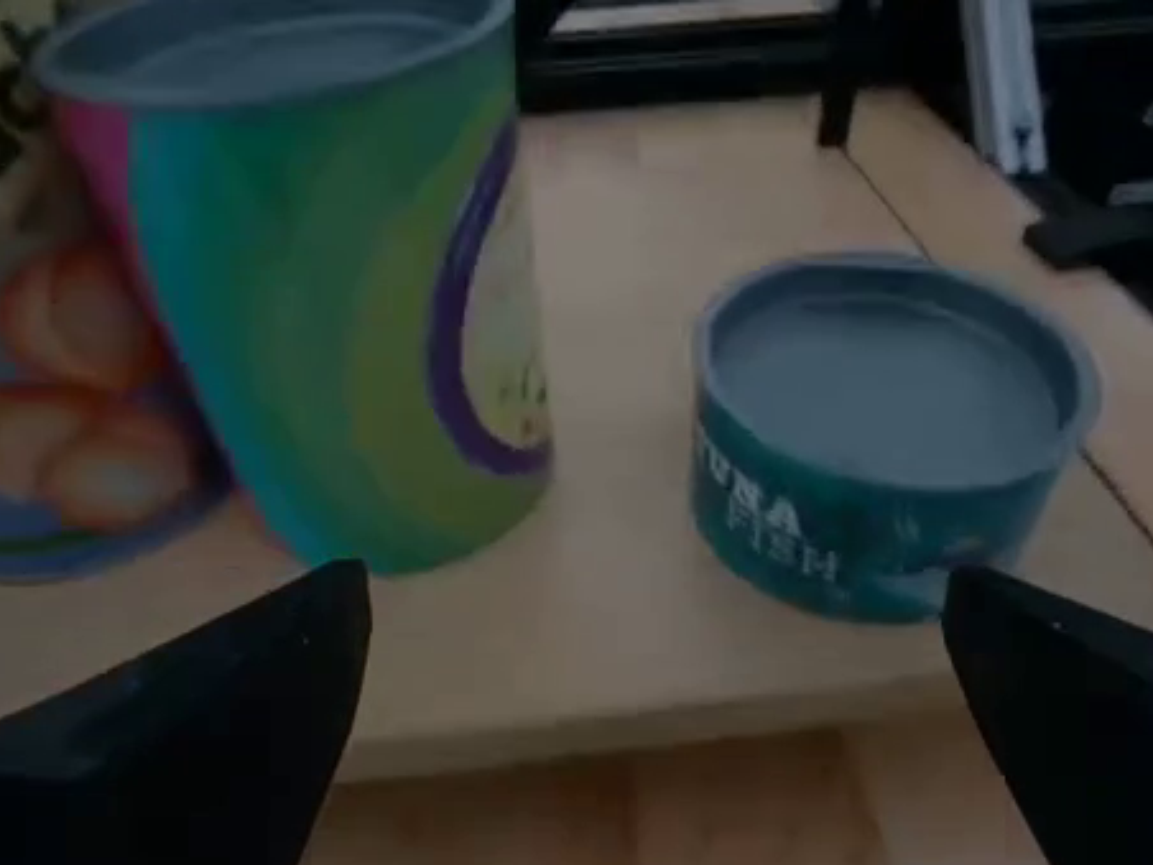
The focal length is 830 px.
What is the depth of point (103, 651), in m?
0.141
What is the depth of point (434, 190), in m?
0.109
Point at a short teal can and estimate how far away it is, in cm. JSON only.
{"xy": [888, 437], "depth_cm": 13.2}
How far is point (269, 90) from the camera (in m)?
0.094
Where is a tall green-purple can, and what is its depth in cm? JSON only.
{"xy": [332, 256], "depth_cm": 10.8}
